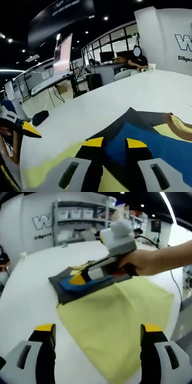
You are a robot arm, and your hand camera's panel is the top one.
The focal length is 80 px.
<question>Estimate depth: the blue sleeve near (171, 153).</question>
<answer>Estimated at 7.4 centimeters.</answer>
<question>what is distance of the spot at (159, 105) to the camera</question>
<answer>Roughly 21.3 centimeters.</answer>
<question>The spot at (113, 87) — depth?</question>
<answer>That's 46.0 centimeters.</answer>
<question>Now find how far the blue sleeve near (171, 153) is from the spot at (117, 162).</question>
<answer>Close to 9.9 centimeters.</answer>
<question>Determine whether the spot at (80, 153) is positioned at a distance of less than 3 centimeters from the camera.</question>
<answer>No</answer>
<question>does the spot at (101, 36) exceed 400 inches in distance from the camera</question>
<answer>No</answer>
